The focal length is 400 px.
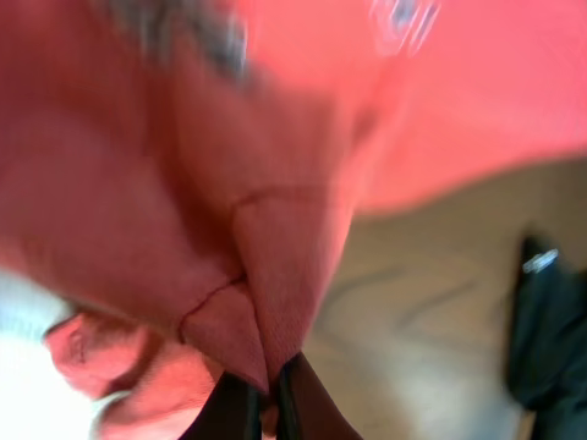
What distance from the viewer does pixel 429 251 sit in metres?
0.343

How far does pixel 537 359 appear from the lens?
44.5 cm

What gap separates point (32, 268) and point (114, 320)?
0.048m

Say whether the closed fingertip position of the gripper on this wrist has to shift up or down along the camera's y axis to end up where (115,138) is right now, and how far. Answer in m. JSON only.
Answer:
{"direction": "up", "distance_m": 0.072}

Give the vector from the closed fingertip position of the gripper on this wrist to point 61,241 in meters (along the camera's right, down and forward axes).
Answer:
(-0.095, -0.024, 0.073)

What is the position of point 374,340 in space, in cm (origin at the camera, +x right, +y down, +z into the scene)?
(6.4, 9.6, 32.1)

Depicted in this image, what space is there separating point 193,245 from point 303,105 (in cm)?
10.1

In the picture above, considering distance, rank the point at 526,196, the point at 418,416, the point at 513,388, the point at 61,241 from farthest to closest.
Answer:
the point at 513,388 > the point at 526,196 > the point at 418,416 > the point at 61,241

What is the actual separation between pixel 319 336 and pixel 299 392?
225 millimetres

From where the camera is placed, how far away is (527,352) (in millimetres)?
441

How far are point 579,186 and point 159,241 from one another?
499mm

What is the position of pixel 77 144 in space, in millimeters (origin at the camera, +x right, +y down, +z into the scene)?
(-96, -34, 171)

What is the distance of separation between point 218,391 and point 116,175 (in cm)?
13.9

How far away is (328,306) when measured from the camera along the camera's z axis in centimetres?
28.6

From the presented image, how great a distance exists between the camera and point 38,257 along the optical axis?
0.548 ft

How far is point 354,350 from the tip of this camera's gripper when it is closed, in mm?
230

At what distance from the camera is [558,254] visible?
1.557 feet

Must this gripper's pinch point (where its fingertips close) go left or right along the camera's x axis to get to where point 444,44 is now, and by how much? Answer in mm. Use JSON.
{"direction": "right", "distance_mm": 117}

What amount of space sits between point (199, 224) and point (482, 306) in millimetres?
326

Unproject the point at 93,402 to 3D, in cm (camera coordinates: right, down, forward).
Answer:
(-10.6, 9.7, 20.2)

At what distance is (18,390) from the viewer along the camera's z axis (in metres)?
0.181

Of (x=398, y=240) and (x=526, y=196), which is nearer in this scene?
(x=398, y=240)

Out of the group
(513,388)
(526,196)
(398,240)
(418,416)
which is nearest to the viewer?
(398,240)

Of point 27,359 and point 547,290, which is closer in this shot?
point 27,359

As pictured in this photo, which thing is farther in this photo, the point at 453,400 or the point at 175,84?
the point at 453,400

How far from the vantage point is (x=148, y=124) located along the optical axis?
18.4cm

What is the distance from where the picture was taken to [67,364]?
190 mm
